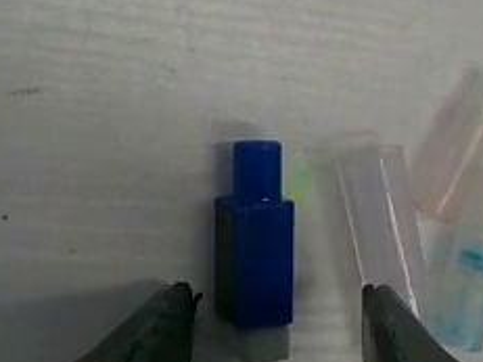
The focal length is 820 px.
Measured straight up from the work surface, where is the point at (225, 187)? 0.0 cm
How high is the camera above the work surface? 14.6 cm
